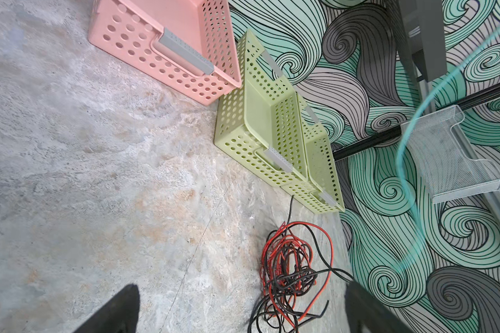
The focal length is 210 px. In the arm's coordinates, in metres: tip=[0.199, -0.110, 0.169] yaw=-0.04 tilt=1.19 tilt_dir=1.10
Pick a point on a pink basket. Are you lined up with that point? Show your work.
Pink basket: pixel (134, 14)
Going straight down, the gripper lands at: (104, 301)
Gap right in the picture ≈ -0.072 m (measured parallel to the ground, though from here the point appears right of the landing spot)
Gap up in the picture ≈ 0.254 m
Picture right, in the arm's axes = (cos(yaw), sin(yaw)) = (cos(-0.04), sin(-0.04)) = (0.999, -0.040)
Picture up, in the arm's axes = (-sin(yaw), cos(yaw)) = (0.040, 0.999)
Move = gap right * picture right + gap up * picture up = -0.072 * (0.999, -0.040) + 0.254 * (0.040, 0.999) = (-0.062, 0.257) m
Target = tip + move = (0.199, -0.110) + (-0.062, 0.257) = (0.137, 0.147) m
Length of the move = sqrt((-0.062)^2 + 0.257^2) = 0.264 m
Lined up (within 0.02 m)? 0.264 >= 0.02, so no
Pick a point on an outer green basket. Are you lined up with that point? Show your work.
Outer green basket: pixel (275, 158)
Going straight down, the gripper lands at: (104, 301)
Gap right in the picture ≈ 0.192 m
Gap up in the picture ≈ 0.207 m
Picture right, in the arm's axes = (cos(yaw), sin(yaw)) = (cos(-0.04), sin(-0.04)) = (0.999, -0.040)
Picture up, in the arm's axes = (-sin(yaw), cos(yaw)) = (0.040, 0.999)
Move = gap right * picture right + gap up * picture up = 0.192 * (0.999, -0.040) + 0.207 * (0.040, 0.999) = (0.200, 0.199) m
Target = tip + move = (0.199, -0.110) + (0.200, 0.199) = (0.399, 0.089) m
Length of the move = sqrt(0.200^2 + 0.199^2) = 0.282 m
Lined up (within 0.02 m)? 0.282 >= 0.02, so no
